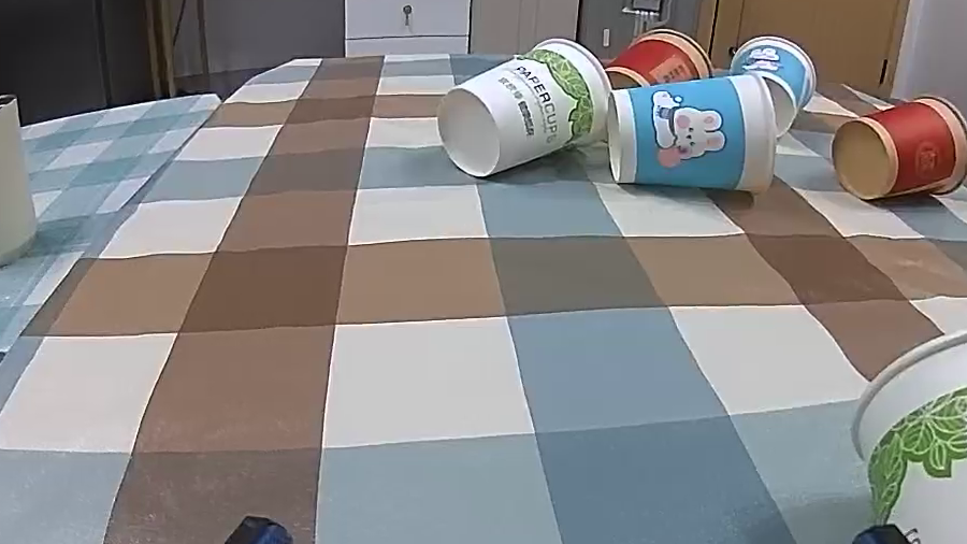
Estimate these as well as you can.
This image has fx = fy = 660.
To slide the blue rabbit cup near x=694, y=132 toward the centre of the photo, which side of it should I push, right or left?
(A) left (B) right
Answer: (B) right
In the picture, is moving to the blue rabbit cup near x=694, y=132 from the centre a move towards or away from the right edge?
(A) towards (B) away from
Answer: (A) towards
Loading items starting from the right side of the image, is the white leaf cup near x=517, y=105 loaded before or after the red cup near x=904, y=148?
(A) after (B) before
Answer: (A) after
Pulling a string tight with the white leaf cup near x=517, y=105 as the anchor and the red cup near x=904, y=148 as the far end, which way does it stretch in the image, right or left?
(A) left (B) right
Answer: (B) right
